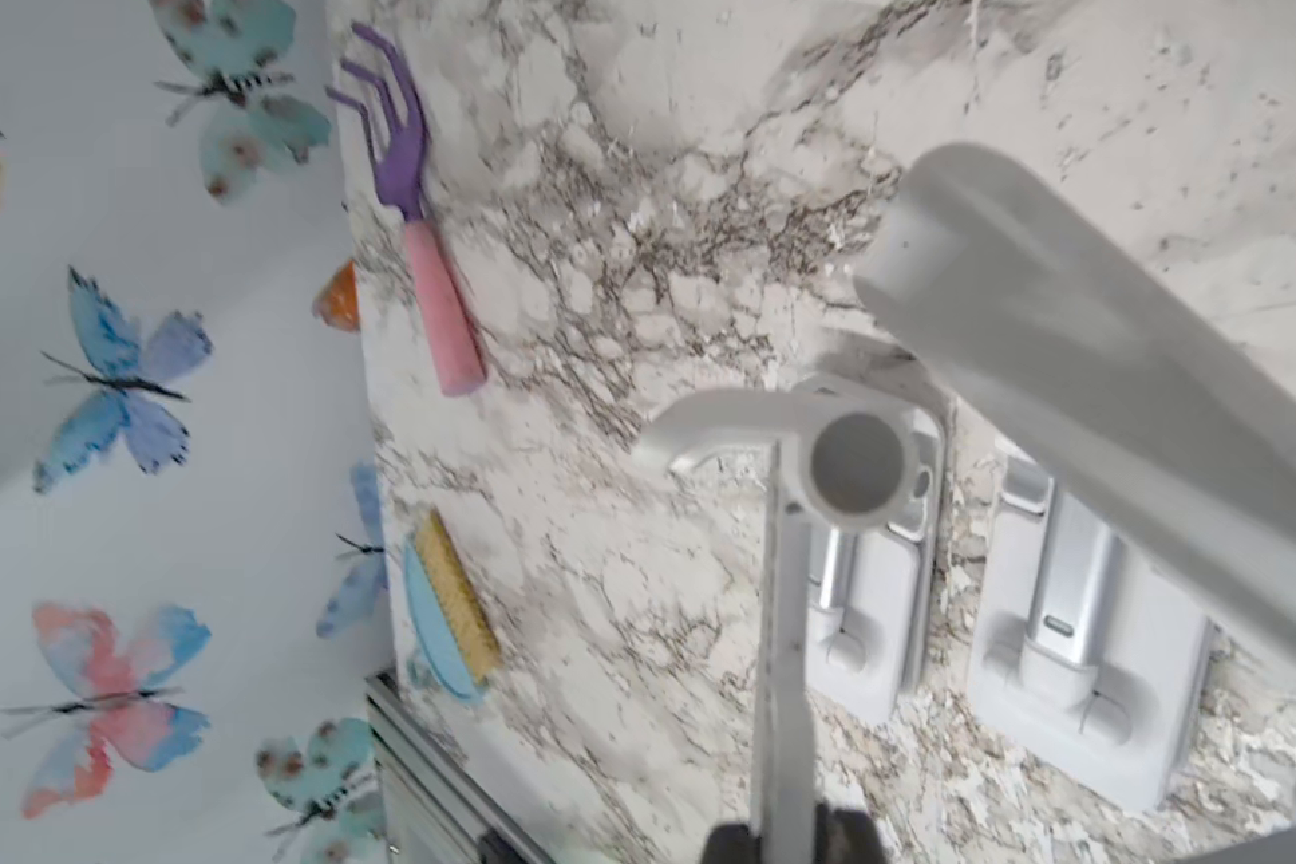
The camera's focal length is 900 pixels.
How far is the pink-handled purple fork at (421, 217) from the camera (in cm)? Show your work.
Actual span ≈ 20.4 cm
Edges: (364, 66), (483, 381)
Span in the image = √((483 − 364)² + (381 − 66)²) = 337 px
Depth = focal length × actual span / span in the image = 900 × 20.4 / 337 = 54.5 cm
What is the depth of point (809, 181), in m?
0.333
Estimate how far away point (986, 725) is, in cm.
31.8
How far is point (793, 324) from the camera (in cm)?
35.0
